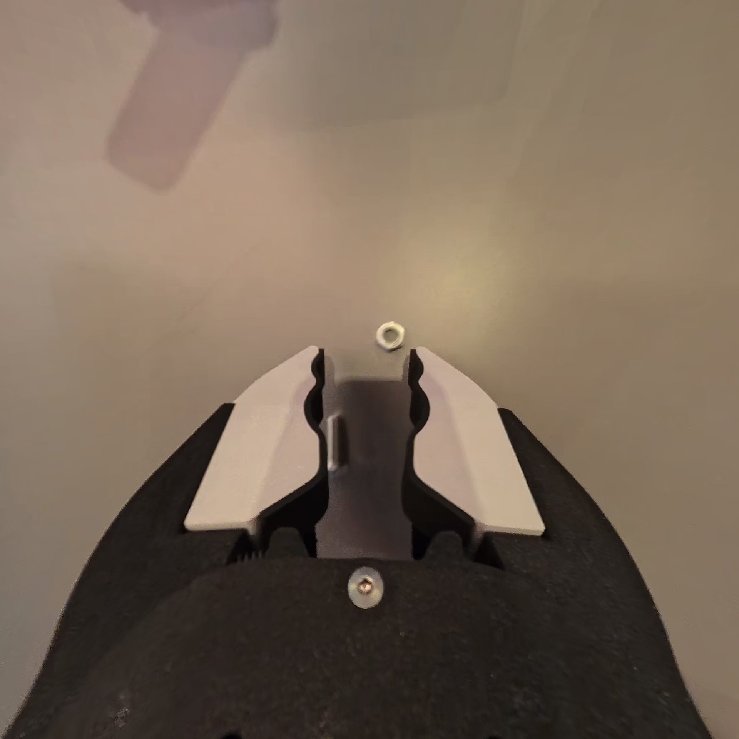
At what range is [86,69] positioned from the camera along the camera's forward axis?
0.174 m

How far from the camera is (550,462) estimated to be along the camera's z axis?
7.6 cm

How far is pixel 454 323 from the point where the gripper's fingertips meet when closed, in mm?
47

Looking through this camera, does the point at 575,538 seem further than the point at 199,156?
No

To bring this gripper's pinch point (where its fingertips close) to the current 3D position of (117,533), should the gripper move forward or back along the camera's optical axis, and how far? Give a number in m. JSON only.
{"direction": "back", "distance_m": 0.085}

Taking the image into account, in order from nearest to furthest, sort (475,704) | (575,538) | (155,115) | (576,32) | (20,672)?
(475,704) < (575,538) < (576,32) < (155,115) < (20,672)

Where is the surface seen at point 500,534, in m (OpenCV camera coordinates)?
(0.026, 0.033, 0.062)

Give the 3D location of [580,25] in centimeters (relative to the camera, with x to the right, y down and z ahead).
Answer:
(9.5, -15.5, 14.0)

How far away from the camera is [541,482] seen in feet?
0.235

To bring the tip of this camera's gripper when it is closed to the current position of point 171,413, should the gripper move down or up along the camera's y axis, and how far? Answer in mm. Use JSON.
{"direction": "down", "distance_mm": 33}

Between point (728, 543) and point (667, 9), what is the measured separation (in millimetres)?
239

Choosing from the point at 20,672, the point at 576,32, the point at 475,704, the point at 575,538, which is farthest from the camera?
the point at 20,672

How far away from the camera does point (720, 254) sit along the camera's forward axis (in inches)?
5.39

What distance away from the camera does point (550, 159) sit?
0.144 metres

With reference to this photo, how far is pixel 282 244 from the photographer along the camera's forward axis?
16.4 cm

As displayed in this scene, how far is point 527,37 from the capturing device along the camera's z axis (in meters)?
0.143

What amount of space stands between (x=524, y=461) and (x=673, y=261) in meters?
0.137

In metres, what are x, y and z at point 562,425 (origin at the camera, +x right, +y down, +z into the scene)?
(0.093, 0.027, 0.150)

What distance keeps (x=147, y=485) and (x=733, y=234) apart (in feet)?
0.772

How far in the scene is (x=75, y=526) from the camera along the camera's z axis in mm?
191

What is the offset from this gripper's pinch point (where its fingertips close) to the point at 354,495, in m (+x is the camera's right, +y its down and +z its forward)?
(-0.007, 0.076, 0.022)

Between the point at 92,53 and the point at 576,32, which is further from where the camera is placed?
the point at 92,53

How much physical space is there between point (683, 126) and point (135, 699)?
243 mm

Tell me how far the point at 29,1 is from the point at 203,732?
0.336 m

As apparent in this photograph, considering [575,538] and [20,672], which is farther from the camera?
[20,672]

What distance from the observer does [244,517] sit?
0.063 metres

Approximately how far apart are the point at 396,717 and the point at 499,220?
0.558ft
